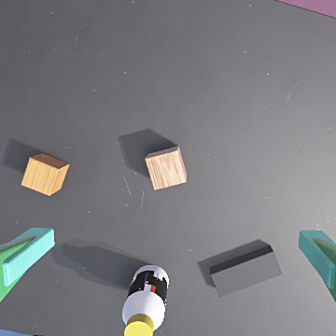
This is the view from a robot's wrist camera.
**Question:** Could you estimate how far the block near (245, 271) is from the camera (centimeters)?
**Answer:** 41.0 cm

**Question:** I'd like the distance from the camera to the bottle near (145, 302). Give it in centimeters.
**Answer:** 36.5 cm

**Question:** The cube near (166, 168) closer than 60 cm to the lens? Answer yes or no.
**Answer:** yes

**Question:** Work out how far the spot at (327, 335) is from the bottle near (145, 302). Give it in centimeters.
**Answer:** 28.3 cm

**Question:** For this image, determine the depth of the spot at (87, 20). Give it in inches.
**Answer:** 15.2 in

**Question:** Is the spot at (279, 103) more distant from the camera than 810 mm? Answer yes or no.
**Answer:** no

